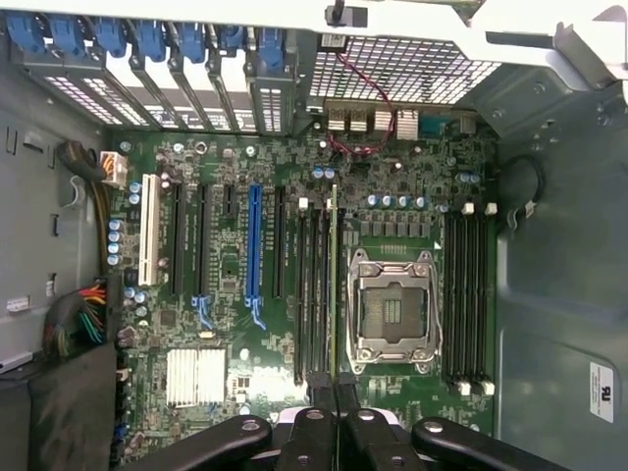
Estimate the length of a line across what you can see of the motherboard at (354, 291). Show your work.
True size ~ 30.7 cm
Opposite edges: (124, 295), (494, 290)
Size in the image = sqrt((494 - 124)**2 + (295 - 290)**2) = 370 px
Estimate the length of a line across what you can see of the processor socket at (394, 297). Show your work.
True size ~ 8.3 cm
Opposite edges: (394, 262), (394, 362)
Size in the image = 362 - 262 = 100 px
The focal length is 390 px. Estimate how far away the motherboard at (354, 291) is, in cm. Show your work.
Depth = focal length * true size / size in the image = 390 * 30.7 / 370 = 32.4 cm
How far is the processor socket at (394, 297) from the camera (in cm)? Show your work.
Depth = focal length * true size / size in the image = 390 * 8.3 / 100 = 32.4 cm
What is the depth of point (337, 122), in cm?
31.1
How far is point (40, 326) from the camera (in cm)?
23.6
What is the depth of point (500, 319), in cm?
32.8
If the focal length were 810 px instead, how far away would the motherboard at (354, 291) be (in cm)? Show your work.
Depth = focal length * true size / size in the image = 810 * 30.7 / 370 = 67.2 cm
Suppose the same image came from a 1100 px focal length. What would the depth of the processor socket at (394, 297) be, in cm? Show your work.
Depth = focal length * true size / size in the image = 1100 * 8.3 / 100 = 91.3 cm
